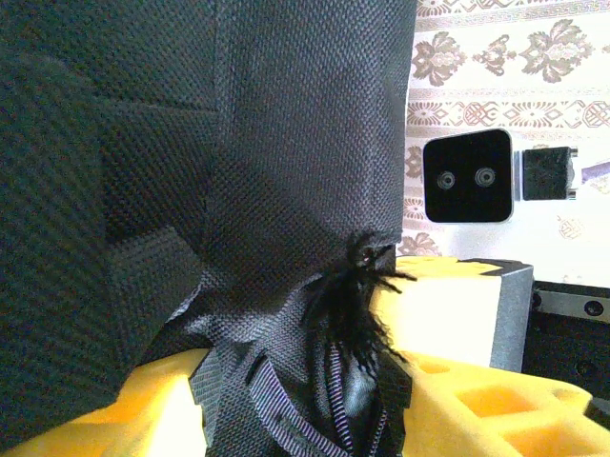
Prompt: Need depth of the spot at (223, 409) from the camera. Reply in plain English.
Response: The spot at (223, 409) is at a depth of 9 cm.

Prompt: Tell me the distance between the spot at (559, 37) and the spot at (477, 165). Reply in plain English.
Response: The distance from the spot at (559, 37) to the spot at (477, 165) is 39 cm.

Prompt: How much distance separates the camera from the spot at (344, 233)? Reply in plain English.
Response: The distance between the lens and the spot at (344, 233) is 9 cm.

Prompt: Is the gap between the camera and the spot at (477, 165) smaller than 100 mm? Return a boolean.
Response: false

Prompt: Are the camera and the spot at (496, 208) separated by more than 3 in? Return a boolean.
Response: true

